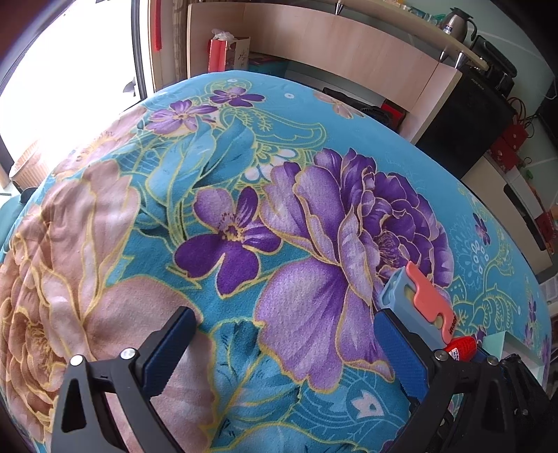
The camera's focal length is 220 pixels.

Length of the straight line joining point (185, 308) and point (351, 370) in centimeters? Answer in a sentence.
The direct distance between point (185, 308) and point (351, 370) works out to 10.3cm.
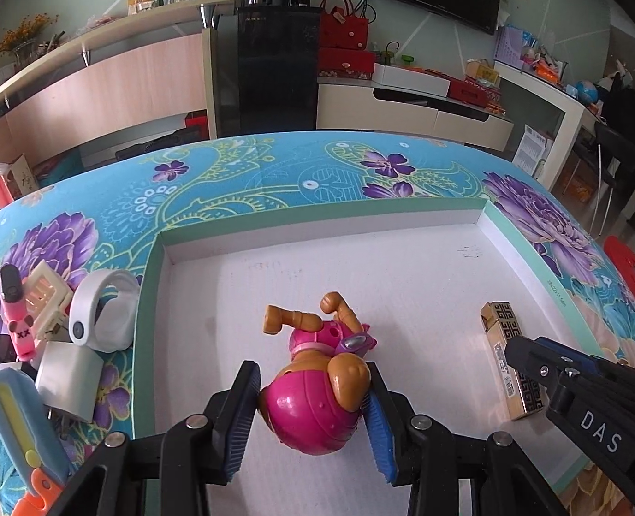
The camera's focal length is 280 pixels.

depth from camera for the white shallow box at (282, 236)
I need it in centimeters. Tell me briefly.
The depth of the white shallow box at (282, 236) is 20.7cm.
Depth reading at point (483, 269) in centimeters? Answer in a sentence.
Judging by eye, point (483, 269) is 21.3cm from the camera.
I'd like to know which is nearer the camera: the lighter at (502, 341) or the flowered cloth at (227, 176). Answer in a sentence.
Of the lighter at (502, 341) and the flowered cloth at (227, 176), the one in front from the camera's view is the lighter.
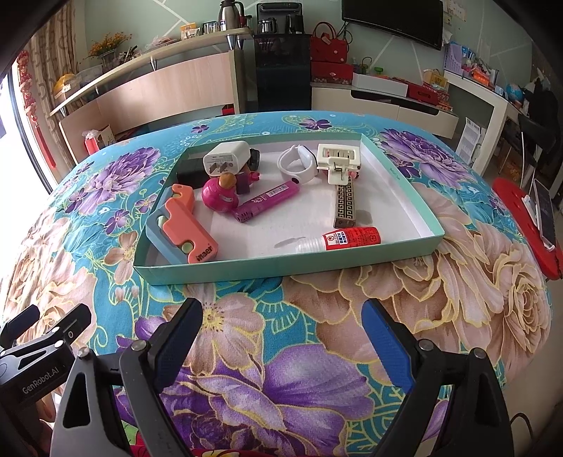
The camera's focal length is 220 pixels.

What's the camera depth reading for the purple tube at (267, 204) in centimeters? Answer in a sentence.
The range from the camera to the purple tube at (267, 204) is 22.9cm.
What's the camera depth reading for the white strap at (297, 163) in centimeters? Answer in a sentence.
The distance from the camera to the white strap at (297, 163) is 29.7cm.
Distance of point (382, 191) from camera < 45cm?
Yes.
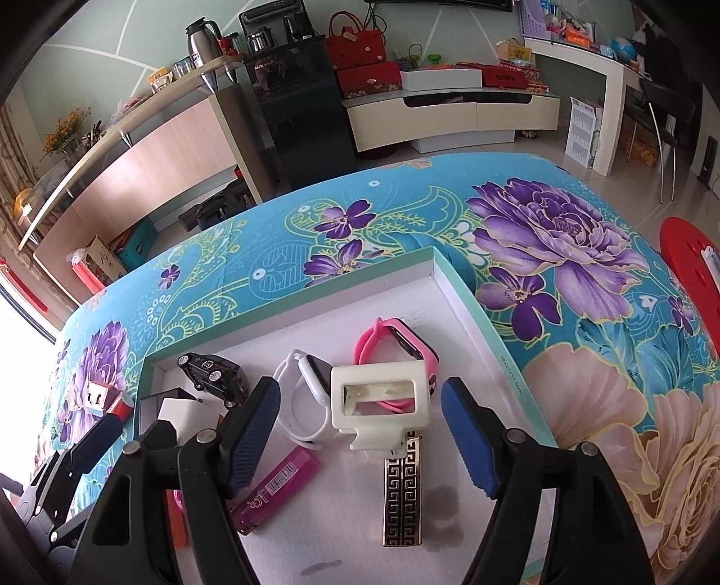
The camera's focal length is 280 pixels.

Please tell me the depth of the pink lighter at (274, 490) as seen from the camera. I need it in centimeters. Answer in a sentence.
The camera is separated from the pink lighter at (274, 490) by 14.1cm.
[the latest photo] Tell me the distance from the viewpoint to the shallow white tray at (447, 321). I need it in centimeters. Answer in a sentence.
The shallow white tray at (447, 321) has a depth from the camera of 20.0cm.
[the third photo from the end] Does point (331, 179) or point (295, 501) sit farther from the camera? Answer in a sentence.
From the camera's viewpoint, the farther of point (331, 179) and point (295, 501) is point (331, 179).
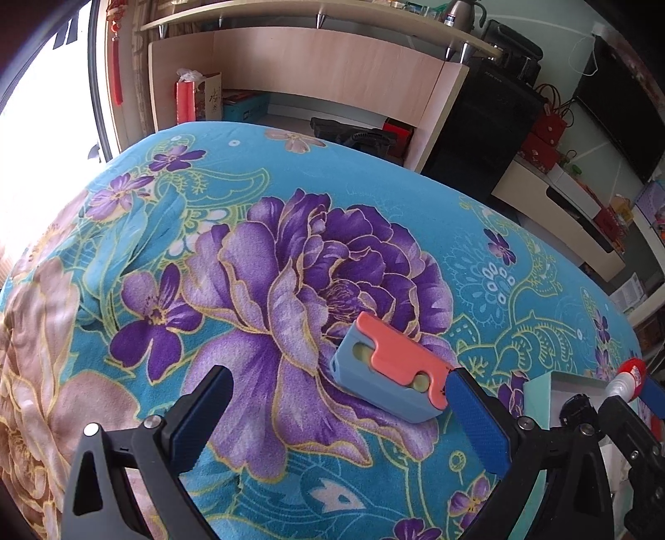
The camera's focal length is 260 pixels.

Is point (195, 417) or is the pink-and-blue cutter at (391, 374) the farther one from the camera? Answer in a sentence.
Between point (195, 417) and the pink-and-blue cutter at (391, 374), the more distant from the lens is the pink-and-blue cutter at (391, 374).
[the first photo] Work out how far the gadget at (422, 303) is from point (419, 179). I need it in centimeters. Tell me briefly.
distance from the gadget at (422, 303) to point (419, 179) is roughly 16.2cm
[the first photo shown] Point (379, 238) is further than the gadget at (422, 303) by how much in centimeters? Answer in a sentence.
Relative to the camera, point (379, 238) is deeper than the gadget at (422, 303) by 3.8cm.
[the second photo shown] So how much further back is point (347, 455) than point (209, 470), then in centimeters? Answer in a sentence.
How much farther point (347, 455) is than point (209, 470) from the camera: 5.8cm.
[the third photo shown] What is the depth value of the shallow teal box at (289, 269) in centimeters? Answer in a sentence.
From where the picture was taken, the shallow teal box at (289, 269) is about 17.5cm away.
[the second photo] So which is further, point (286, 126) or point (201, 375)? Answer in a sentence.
Out of point (286, 126) and point (201, 375), the one further from the camera is point (286, 126).
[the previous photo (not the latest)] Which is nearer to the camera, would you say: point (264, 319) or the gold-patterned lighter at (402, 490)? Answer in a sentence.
Between the gold-patterned lighter at (402, 490) and point (264, 319), the nearer to the camera turns out to be the gold-patterned lighter at (402, 490).
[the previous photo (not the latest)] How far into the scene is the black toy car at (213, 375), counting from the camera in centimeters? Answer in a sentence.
Seen from the camera, the black toy car at (213, 375) lies at a depth of 17.6cm.
